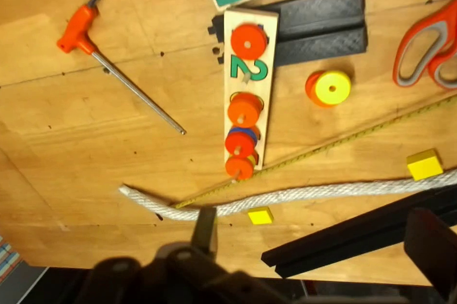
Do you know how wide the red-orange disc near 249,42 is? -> 3.8cm
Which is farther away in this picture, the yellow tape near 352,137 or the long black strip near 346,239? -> The long black strip
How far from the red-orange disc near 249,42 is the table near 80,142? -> 35.0cm
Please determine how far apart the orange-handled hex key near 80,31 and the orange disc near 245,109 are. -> 21.8cm
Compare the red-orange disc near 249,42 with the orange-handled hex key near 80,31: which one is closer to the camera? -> The red-orange disc
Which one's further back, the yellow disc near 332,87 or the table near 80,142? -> The table
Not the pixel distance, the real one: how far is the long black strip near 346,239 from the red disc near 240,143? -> 24.1cm
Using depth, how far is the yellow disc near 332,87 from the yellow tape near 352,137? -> 7.6cm
